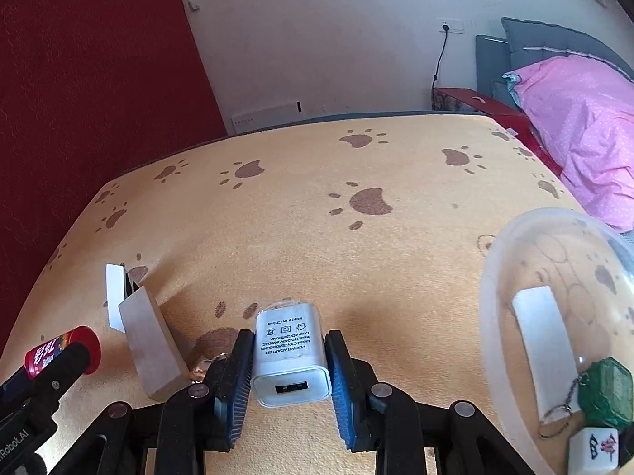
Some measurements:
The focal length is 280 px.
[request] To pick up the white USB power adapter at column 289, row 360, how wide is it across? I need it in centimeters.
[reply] 2.6 cm
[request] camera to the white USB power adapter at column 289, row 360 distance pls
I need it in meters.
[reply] 0.095 m
